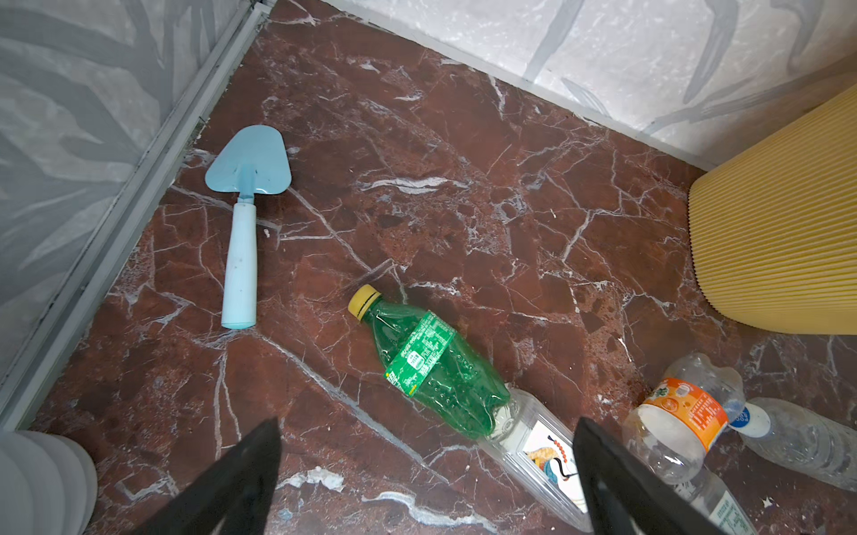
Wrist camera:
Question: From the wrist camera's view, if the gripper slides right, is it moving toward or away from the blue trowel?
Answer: away from

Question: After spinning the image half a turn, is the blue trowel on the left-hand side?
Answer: no

